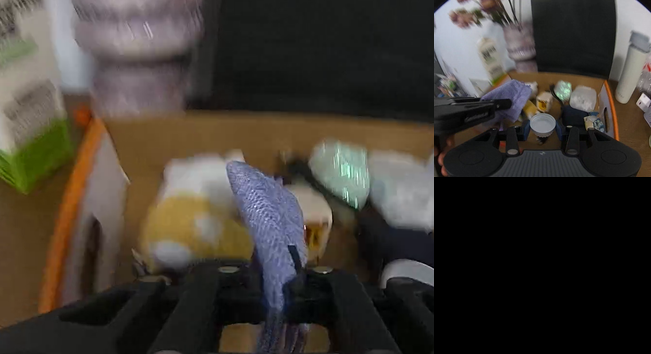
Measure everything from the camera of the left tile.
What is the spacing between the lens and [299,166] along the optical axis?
30.1 centimetres

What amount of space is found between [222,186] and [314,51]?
15.5 centimetres

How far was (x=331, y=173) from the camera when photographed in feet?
0.929

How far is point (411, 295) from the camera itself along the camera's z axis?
3.08 inches

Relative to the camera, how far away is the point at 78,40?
12.40 inches

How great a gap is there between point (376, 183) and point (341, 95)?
0.354 ft

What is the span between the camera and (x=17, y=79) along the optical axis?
0.255 metres

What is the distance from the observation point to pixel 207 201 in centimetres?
24.6

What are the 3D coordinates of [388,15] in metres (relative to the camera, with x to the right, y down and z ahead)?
(0.151, -0.147, 0.281)

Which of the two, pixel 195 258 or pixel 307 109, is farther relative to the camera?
pixel 307 109

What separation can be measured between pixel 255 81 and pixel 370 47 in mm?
114

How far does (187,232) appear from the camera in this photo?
0.220m

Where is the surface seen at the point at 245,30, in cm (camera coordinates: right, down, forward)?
(2.3, -12.8, 30.5)

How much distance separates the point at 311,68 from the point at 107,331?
0.308m

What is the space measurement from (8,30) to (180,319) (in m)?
0.254

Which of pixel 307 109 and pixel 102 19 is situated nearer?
pixel 102 19

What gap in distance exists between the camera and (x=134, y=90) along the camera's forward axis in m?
0.348

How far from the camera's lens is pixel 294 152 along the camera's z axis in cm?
31.4

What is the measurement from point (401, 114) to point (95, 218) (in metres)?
0.309

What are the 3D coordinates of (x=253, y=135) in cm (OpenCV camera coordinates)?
(3.0, -3.5, 30.2)

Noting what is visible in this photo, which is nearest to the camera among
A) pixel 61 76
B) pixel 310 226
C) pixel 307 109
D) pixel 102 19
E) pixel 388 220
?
pixel 310 226

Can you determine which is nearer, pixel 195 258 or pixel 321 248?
pixel 195 258

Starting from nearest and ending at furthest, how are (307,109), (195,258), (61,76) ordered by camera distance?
1. (195,258)
2. (307,109)
3. (61,76)
